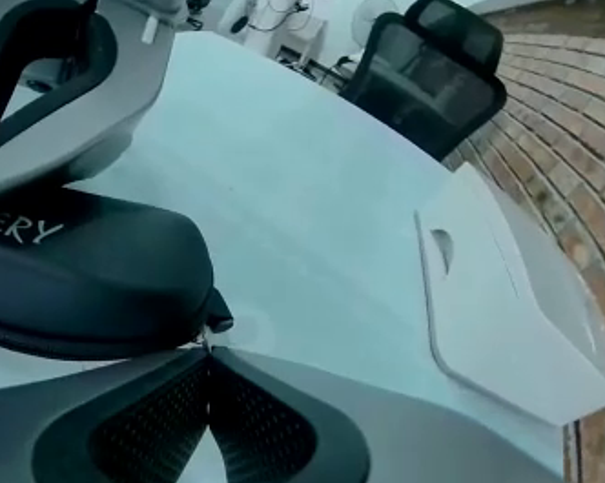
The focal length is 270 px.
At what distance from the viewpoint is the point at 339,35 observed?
118.96 inches

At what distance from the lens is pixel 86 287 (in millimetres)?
69

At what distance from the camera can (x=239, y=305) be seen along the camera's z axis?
0.521 feet

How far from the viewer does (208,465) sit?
10.1 centimetres

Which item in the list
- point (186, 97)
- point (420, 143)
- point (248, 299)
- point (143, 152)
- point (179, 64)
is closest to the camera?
point (248, 299)

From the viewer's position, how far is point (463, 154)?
1.057 metres

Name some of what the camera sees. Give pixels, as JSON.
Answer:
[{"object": "white box", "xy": [503, 307]}]

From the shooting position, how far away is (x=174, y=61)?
1.076 ft

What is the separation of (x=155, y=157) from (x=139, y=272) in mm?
150

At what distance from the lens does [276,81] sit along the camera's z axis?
0.443m

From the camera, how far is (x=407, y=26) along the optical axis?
2.625 feet

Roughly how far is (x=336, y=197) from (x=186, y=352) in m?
0.229

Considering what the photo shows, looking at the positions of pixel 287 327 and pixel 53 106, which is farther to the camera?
pixel 287 327

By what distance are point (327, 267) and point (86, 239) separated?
0.547 feet

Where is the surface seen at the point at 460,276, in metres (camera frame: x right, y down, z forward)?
(0.134, 0.030, 0.235)

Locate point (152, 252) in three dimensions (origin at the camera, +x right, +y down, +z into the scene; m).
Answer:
(-0.053, 0.005, 0.089)

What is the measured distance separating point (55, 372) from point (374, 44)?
3.706 ft

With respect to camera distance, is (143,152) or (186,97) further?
(186,97)
